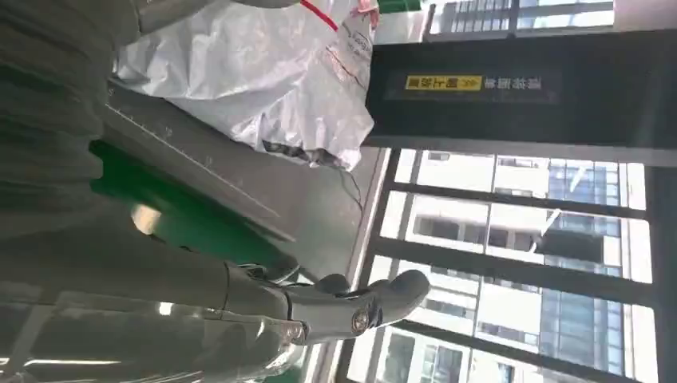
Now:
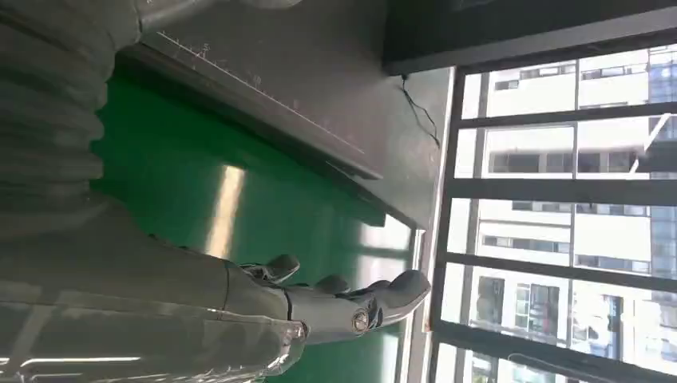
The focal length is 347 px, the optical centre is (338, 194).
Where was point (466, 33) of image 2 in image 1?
[390, 123]
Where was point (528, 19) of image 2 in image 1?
[442, 124]
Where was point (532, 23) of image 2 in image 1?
[444, 128]
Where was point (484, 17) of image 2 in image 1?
[407, 113]
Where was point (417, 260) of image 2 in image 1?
hidden
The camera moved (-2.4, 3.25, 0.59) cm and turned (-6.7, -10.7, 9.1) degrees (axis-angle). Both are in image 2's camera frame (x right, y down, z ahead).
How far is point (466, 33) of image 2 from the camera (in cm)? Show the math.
Same point in image 1: (390, 123)
Lens distortion: small
Without the rotation = (390, 123) rotated by (6.7, 10.7, -9.1) degrees = (445, 62)
Parallax in y = 62 - 33 = 29 px
Pixels from centre = 62 - 194 = -132 px
Depth = (focal length * move down - pixels from centre * move ahead) / parallax = (347 * 3.25 - (-132) * 0.59) / 29 = (1127.75 - (-77.88)) / 29 = 1205.63 / 29 = 41.6 cm
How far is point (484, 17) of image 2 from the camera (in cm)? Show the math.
Same point in image 1: (407, 113)
Lens distortion: small
Without the rotation = (407, 113) rotated by (6.7, 10.7, -9.1) degrees = (463, 47)
Parallax in y = 47 - 17 = 30 px
Pixels from centre = 47 - 194 = -147 px
Depth = (focal length * move down - pixels from centre * move ahead) / parallax = (347 * 3.25 - (-147) * 0.59) / 30 = (1127.75 - (-86.73)) / 30 = 1214.48 / 30 = 40.5 cm
